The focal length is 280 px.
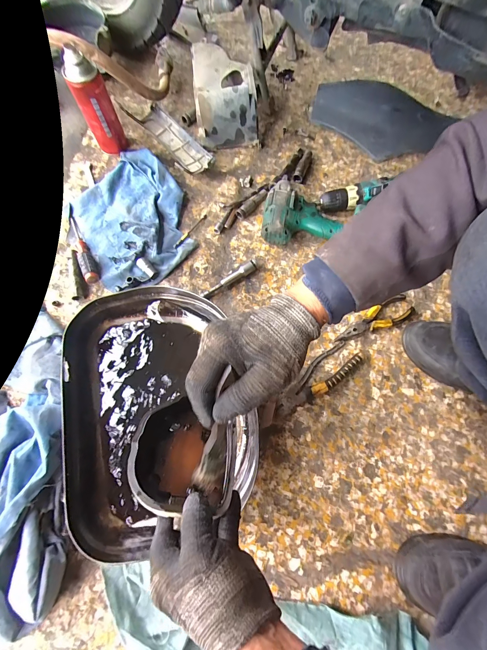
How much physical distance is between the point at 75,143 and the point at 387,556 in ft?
3.144

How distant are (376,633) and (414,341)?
40.0 centimetres

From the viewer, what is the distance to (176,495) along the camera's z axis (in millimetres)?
307

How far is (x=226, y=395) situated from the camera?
22.6 centimetres

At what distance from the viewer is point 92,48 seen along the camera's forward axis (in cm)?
51.8

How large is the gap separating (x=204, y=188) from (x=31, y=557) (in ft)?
2.156

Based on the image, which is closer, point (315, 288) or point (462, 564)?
point (315, 288)

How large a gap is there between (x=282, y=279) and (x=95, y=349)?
0.350 meters

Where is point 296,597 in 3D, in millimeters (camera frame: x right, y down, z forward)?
(73, 373, 388)

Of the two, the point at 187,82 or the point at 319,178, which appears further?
the point at 187,82

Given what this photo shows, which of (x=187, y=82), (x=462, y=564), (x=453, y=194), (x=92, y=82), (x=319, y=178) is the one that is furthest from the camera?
(x=187, y=82)

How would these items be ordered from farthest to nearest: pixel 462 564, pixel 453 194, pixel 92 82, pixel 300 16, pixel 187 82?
pixel 187 82 → pixel 92 82 → pixel 300 16 → pixel 462 564 → pixel 453 194

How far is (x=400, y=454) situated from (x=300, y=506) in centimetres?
17.8

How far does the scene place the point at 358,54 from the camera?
0.787 m

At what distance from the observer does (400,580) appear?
15.49 inches

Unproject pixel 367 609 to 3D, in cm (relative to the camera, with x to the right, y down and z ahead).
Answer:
(17.0, 38.8, 38.6)

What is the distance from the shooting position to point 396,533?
41.5 centimetres

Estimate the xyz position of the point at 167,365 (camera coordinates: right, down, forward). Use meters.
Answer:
(-0.126, 0.067, 0.473)

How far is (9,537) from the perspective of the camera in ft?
1.190

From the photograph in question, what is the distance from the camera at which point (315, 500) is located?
42.6cm

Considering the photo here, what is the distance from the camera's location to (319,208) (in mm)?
575

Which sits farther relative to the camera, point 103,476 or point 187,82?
point 187,82

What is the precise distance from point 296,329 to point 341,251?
0.077 metres
